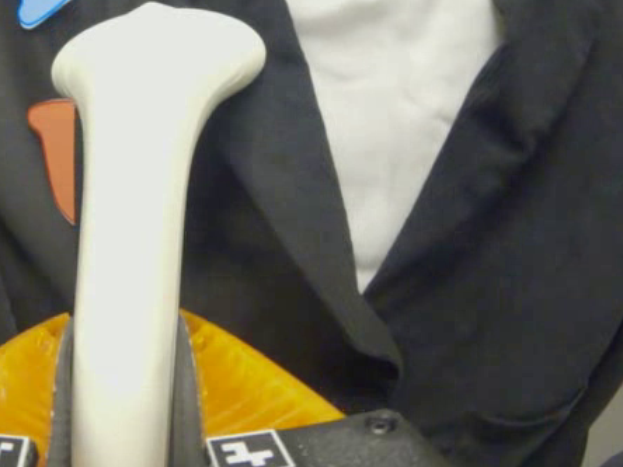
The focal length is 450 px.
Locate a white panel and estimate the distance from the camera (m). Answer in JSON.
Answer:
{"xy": [396, 101], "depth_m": 0.231}

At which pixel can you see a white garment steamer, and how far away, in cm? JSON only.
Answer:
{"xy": [134, 216], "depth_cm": 11.8}

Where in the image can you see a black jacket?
[526,187]

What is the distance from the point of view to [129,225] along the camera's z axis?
0.383 ft

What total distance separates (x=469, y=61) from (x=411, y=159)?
67mm

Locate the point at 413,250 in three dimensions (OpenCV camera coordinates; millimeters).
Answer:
(58, 13, 252)

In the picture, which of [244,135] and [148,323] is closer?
[148,323]

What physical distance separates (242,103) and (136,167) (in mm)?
109

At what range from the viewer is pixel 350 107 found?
23.6 centimetres

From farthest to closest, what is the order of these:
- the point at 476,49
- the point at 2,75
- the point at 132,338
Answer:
1. the point at 2,75
2. the point at 476,49
3. the point at 132,338

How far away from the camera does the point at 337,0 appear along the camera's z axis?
21.5 cm

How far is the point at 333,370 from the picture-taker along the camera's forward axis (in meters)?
0.268

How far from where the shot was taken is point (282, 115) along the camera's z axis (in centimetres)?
22.2

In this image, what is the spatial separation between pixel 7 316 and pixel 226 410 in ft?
3.300

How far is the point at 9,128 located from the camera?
0.673 m

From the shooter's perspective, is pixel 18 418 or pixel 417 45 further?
pixel 417 45

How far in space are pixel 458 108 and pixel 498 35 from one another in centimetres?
4.9

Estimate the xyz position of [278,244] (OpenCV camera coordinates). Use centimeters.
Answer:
(-1.7, 0.7, 24.0)

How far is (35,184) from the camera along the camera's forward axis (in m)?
0.718

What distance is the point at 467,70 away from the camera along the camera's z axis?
215 mm
